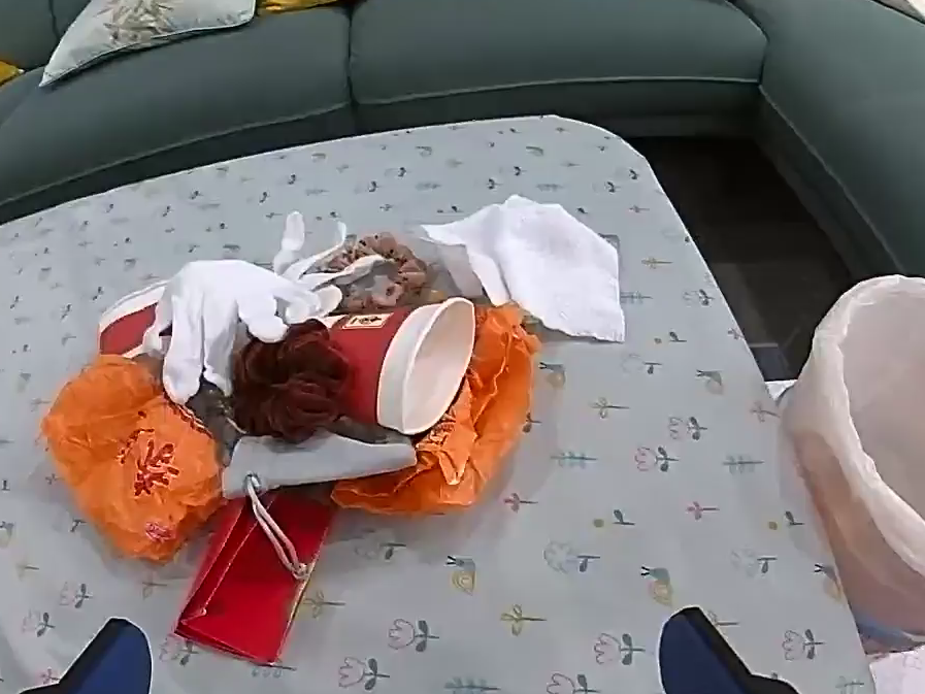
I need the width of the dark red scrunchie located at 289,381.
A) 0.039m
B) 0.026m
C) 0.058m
C)
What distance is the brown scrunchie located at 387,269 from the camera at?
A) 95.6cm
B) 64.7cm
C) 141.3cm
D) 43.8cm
D)
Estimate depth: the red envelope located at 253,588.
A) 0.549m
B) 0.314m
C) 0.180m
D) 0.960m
B)
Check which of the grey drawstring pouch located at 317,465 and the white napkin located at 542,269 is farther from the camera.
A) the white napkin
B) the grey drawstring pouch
A)
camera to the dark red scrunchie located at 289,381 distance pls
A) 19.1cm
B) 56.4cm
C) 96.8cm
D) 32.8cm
D)
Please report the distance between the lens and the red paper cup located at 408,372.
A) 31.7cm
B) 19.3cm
A)
